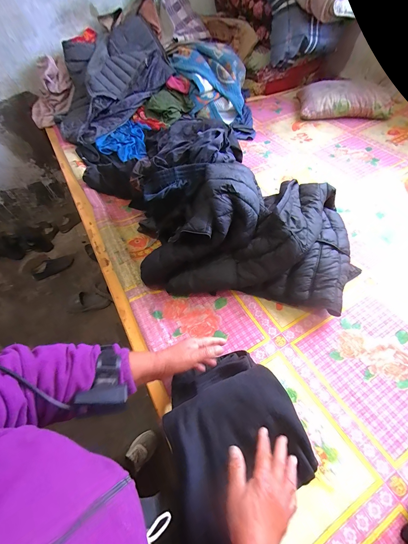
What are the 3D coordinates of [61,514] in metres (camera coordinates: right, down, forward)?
(-0.116, 0.197, 0.195)

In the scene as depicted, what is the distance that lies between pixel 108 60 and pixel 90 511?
6.144 feet

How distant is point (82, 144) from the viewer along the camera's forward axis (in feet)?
3.886

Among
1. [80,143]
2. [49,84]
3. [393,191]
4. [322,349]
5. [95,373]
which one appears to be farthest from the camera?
[49,84]

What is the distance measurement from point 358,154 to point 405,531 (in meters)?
1.282

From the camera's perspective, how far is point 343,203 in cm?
92.7

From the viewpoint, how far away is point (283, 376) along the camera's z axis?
0.575m

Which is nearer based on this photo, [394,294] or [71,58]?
[394,294]

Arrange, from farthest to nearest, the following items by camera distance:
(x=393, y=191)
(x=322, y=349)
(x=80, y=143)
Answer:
(x=80, y=143)
(x=393, y=191)
(x=322, y=349)

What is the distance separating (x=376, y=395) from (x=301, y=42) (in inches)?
68.92

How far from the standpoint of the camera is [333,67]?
161.0 centimetres

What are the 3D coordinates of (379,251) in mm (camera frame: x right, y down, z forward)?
(581, -70, 794)

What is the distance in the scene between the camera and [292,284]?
2.143 feet

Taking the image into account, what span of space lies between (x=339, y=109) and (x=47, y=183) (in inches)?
82.93

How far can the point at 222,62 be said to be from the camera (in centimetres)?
133.2

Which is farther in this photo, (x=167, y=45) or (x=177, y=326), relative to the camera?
(x=167, y=45)

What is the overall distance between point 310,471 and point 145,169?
934mm

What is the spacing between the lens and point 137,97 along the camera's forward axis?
134.4 centimetres

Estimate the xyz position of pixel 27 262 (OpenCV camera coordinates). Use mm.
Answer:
(-1349, -69, 1813)

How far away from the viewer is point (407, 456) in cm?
47.9

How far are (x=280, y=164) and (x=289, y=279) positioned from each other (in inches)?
27.63

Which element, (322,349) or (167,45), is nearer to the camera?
(322,349)

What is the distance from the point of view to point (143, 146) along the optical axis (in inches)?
47.02
